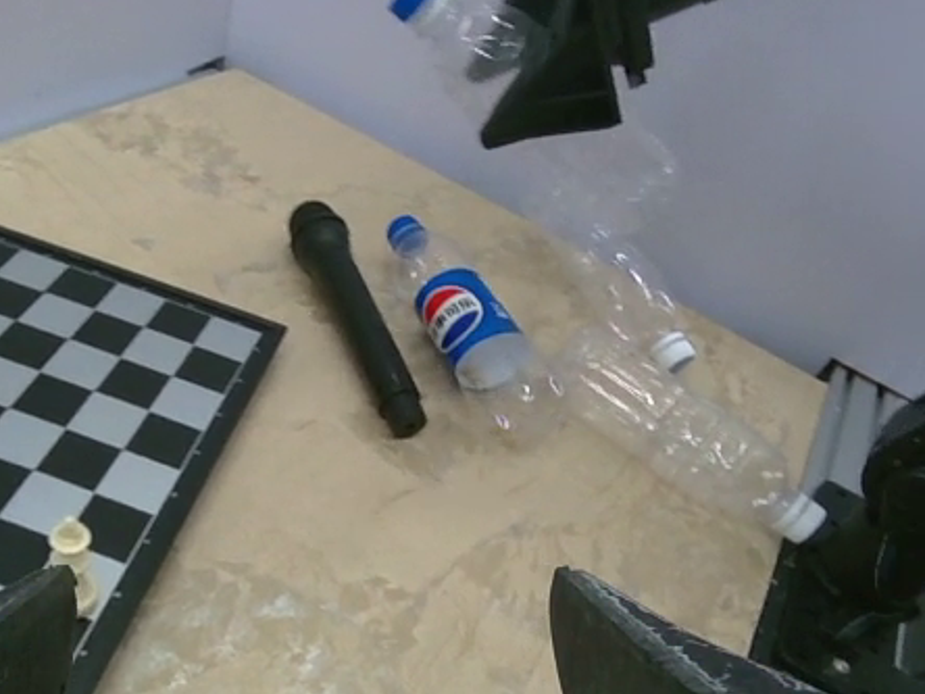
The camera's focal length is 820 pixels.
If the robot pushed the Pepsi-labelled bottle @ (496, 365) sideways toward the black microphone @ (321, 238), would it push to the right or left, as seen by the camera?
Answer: Left.
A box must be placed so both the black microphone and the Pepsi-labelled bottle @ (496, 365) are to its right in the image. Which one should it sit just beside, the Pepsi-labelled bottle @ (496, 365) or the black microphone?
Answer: The black microphone.
